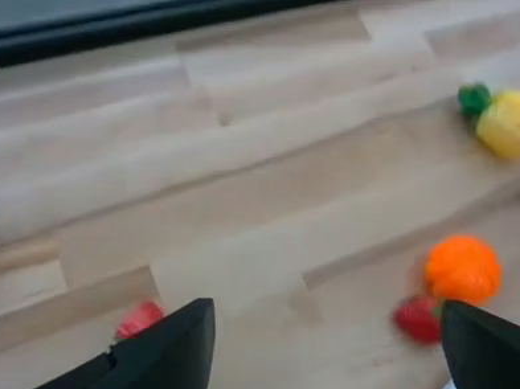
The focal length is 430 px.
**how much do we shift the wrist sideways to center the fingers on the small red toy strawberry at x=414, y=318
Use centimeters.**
7.4 cm right

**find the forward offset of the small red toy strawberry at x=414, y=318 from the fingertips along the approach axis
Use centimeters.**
Roughly 16.2 cm

